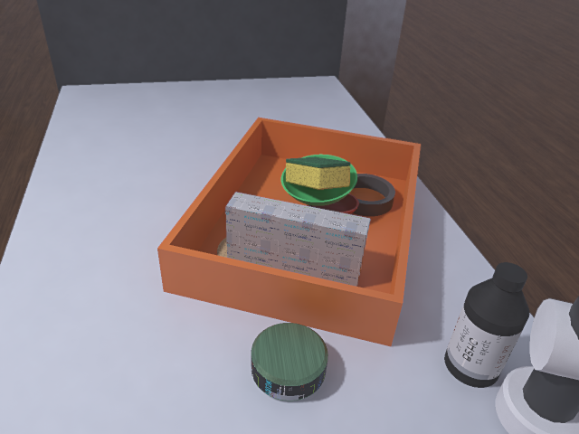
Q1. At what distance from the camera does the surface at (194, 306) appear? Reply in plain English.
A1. Roughly 62.8 cm.

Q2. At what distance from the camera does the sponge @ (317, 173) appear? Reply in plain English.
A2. Roughly 69.3 cm.

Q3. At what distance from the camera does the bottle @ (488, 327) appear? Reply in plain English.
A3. Roughly 49.9 cm.

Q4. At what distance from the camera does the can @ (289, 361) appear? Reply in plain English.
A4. Roughly 52.6 cm.

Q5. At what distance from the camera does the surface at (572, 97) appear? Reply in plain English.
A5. Roughly 296.8 cm.

